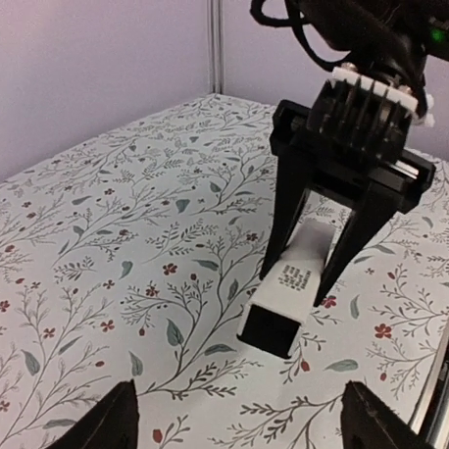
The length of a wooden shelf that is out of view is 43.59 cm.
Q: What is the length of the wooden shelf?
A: The length of the wooden shelf is 43.59 cm.
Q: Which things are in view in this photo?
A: The photo shows a black robotic gripper holding a small white block-like object with a dark end, a surface with a floral pattern, a plain pale wall, and the tips of two dark fingers at the lower edge.
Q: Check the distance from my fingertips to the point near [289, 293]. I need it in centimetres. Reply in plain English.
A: The gap between the jaw tips and the point near [289, 293] is about 8.0 cm.
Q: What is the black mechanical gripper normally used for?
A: Grasping and moving objects
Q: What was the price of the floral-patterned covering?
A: The price of the floral-patterned covering cannot be determined from the photo.
